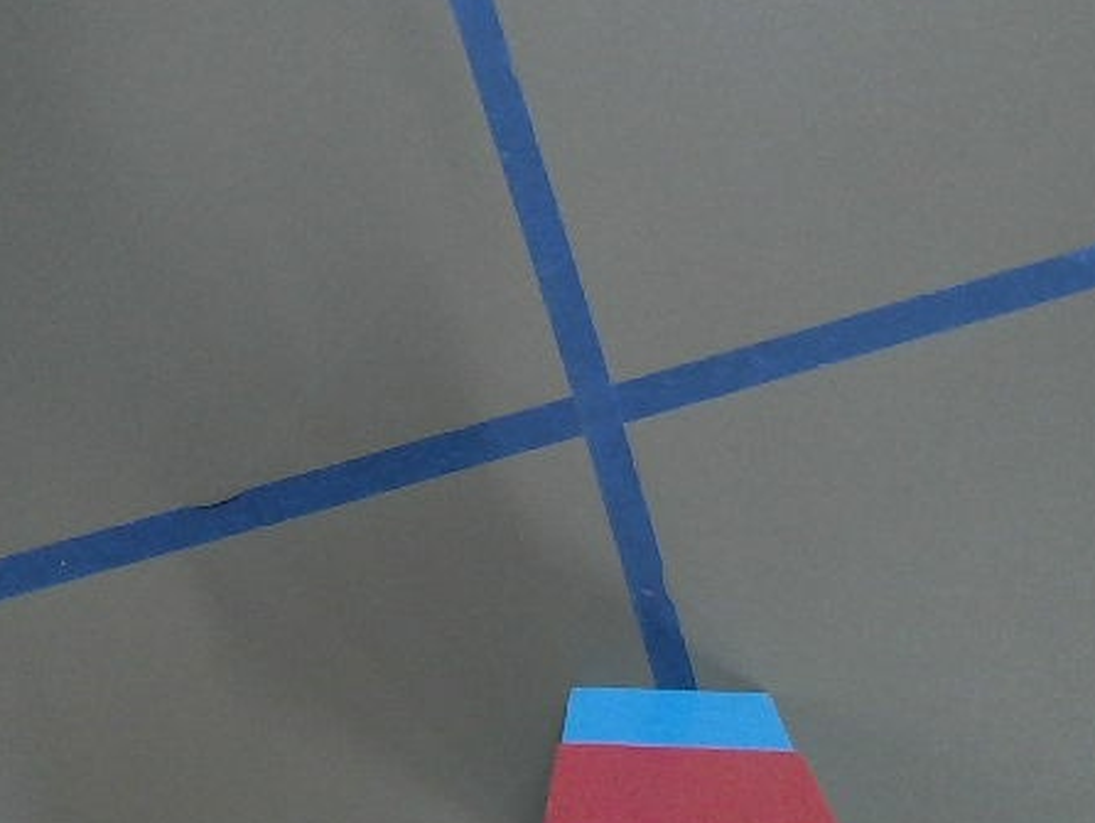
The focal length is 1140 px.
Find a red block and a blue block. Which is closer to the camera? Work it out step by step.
Red block: at (617, 797), depth ≈ 20.7 cm
Blue block: at (715, 716), depth ≈ 25.5 cm
Depths: 20.7 < 25.5
Closer: red block
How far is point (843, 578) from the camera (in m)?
0.28
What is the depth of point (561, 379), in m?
0.28
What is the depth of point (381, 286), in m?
0.28
